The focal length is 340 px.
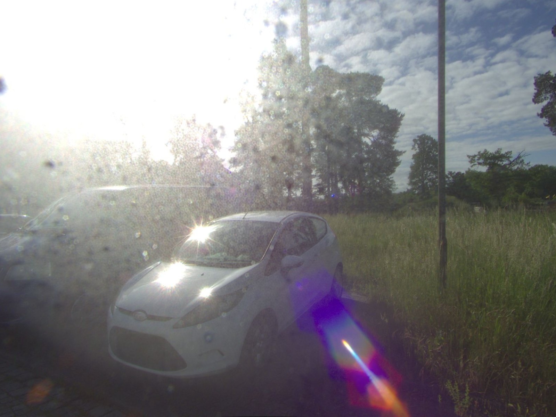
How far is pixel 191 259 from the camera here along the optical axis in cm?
396

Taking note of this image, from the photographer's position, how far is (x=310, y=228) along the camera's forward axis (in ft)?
15.6

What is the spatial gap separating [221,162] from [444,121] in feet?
194

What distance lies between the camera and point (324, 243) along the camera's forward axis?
4.96 m

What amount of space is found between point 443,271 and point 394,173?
45.7 meters

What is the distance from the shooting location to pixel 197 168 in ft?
225

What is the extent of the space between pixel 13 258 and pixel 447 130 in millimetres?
5234

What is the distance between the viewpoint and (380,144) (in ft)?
152

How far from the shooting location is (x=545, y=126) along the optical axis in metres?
38.5

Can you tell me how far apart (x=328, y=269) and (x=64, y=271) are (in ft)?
11.2

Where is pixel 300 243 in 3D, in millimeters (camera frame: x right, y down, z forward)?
(368, 558, 5609)

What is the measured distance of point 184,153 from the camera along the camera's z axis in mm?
65151

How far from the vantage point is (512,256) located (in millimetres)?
3813

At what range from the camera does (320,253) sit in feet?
15.3

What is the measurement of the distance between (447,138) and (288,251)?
2.38m

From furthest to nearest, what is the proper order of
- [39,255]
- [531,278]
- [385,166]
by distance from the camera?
[385,166], [39,255], [531,278]

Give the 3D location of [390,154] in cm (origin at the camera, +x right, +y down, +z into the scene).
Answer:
(1448, -676, 4523)

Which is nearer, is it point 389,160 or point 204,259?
point 204,259

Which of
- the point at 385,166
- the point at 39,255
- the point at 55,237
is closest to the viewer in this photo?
the point at 39,255

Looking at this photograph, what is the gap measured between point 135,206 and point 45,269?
2.45 metres

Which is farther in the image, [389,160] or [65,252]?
[389,160]

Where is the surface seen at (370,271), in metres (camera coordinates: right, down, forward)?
(1.71, 1.12, 6.40)

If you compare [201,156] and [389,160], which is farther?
[201,156]
